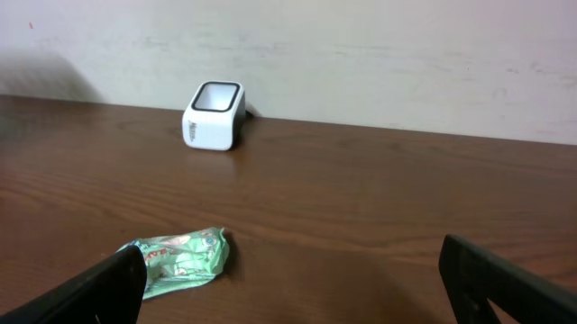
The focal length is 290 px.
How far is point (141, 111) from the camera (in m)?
0.656
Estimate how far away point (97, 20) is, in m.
0.601
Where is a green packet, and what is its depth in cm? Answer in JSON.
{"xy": [185, 257], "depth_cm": 25.6}
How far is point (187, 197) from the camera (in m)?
0.393
